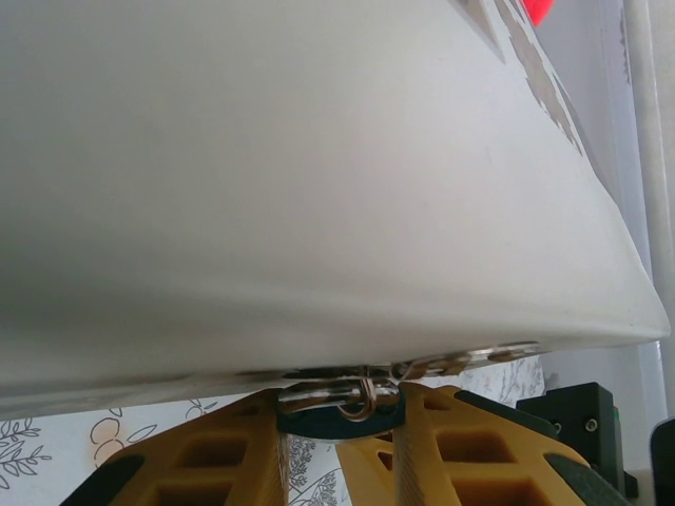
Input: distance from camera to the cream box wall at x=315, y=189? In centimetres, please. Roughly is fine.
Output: Approx. 5 cm.
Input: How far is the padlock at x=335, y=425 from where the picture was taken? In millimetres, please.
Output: Approx. 83 mm.
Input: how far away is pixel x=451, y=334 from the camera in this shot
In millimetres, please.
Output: Approx. 68 mm.
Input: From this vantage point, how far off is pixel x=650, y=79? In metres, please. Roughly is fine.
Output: Approx. 0.51 m.
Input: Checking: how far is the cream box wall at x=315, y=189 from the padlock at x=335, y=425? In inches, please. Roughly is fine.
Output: Approx. 2 in.
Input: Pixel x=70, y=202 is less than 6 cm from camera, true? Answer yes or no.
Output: Yes.
